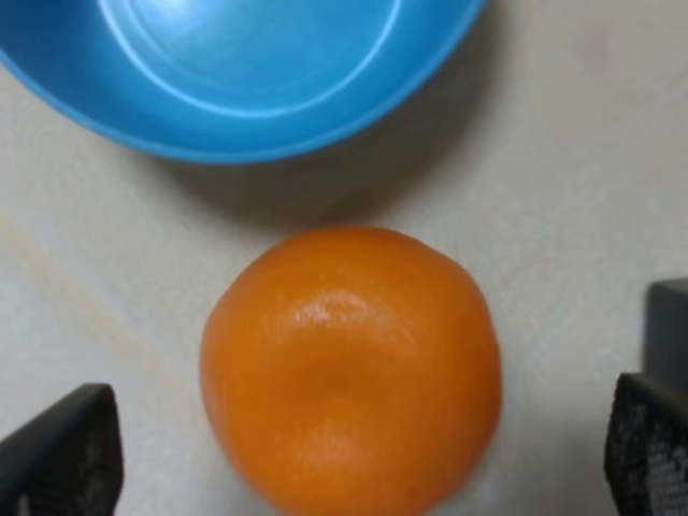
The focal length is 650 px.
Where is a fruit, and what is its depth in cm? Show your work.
Location: (349, 366)
Endpoints: (201, 370), (500, 370)
Size in the image = 500 - 201 = 299 px
Actual size ≈ 7.3 cm
Depth = focal length * actual size / size in the image = 650 * 7.3 / 299 = 15.9 cm
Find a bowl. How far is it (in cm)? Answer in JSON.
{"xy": [247, 65], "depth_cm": 18.4}
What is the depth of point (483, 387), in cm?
15.4
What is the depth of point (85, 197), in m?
0.190
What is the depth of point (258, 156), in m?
0.134
